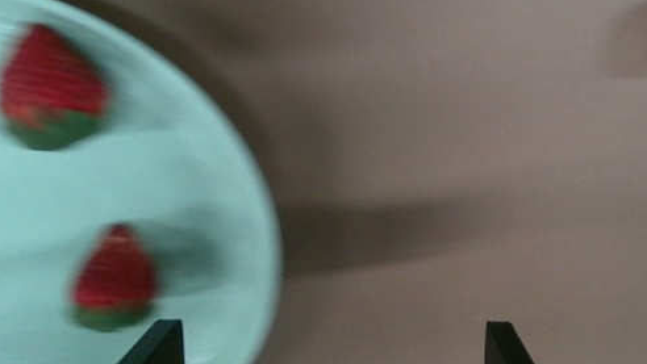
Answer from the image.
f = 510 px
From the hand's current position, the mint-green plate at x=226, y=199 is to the left.
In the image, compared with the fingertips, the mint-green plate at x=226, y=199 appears higher.
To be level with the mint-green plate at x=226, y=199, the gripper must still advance 2.9 cm.
